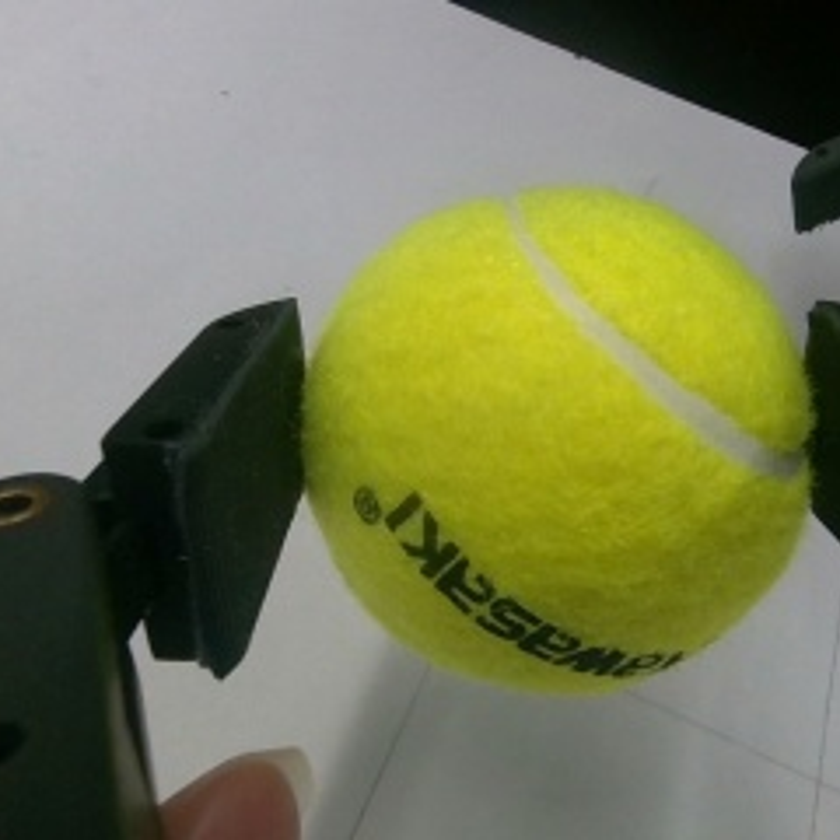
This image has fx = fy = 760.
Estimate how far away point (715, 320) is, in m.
0.09
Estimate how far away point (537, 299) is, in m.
0.09
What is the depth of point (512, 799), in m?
0.16
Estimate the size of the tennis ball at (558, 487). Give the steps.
Actual span ≈ 6.3 cm
Edge pixels: (558, 190), (558, 691)
Apparent span = 691 − 190 = 501 px
